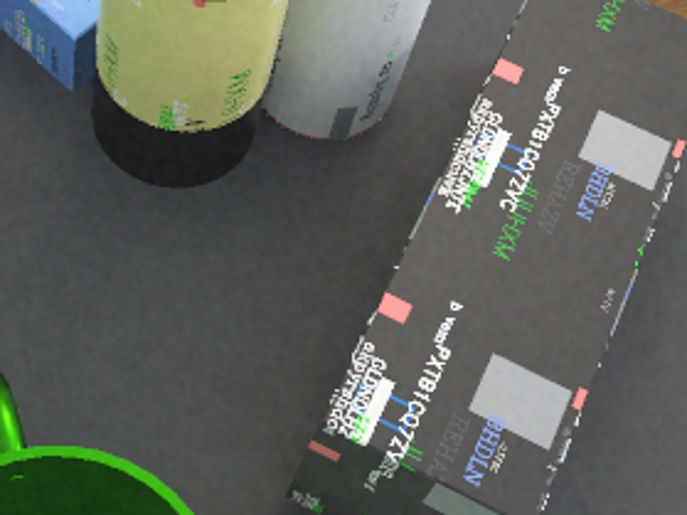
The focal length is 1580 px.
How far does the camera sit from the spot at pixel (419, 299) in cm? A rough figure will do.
Approx. 47 centimeters.
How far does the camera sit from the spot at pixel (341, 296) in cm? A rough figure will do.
Approx. 55 centimeters.
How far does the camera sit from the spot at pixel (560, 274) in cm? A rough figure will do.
Approx. 49 centimeters.
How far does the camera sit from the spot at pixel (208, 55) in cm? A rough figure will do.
Approx. 48 centimeters.
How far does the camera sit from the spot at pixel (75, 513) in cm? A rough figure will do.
Approx. 46 centimeters.
